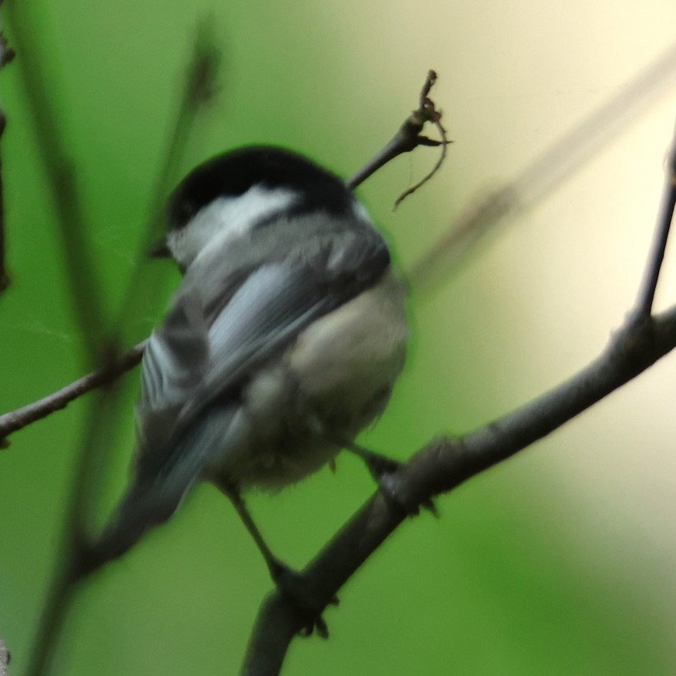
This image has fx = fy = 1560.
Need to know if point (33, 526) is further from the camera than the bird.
Yes

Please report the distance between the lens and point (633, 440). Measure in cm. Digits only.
45

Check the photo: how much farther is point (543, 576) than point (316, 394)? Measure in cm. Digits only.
8

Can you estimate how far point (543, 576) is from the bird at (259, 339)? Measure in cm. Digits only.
14

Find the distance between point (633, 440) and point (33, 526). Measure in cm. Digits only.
17

